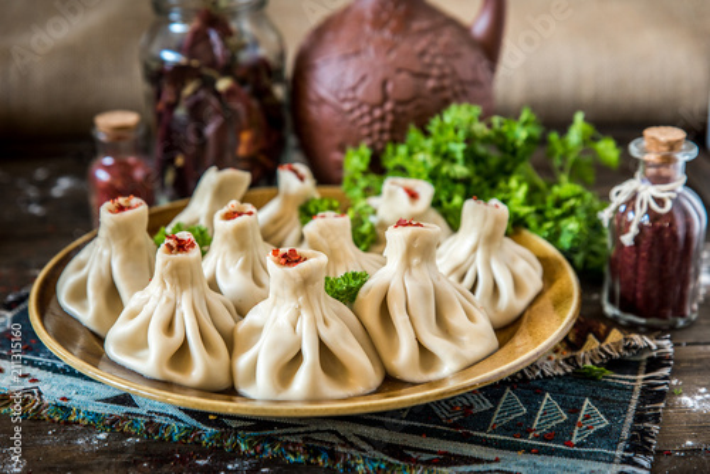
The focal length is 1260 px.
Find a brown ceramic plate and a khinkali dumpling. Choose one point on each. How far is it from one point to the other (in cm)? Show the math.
Brown ceramic plate: at (388, 395), depth: about 62.2 cm
Khinkali dumpling: at (422, 311), depth: about 65.8 cm
Gap across the image: about 4.4 cm
Depth gap = 65.8 - 62.2 = 3.6 cm
Straight-line distance = sqrt(gap across the image^2 + depth gap^2) = sqrt(4.4^2 + 3.6^2) = 5.7 cm
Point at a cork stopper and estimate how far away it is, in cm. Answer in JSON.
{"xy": [117, 124], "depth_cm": 89.3}
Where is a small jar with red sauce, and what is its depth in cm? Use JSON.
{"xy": [118, 161], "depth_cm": 90.8}
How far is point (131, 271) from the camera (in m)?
0.708
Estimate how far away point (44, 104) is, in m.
1.211
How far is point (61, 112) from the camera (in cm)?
121.5
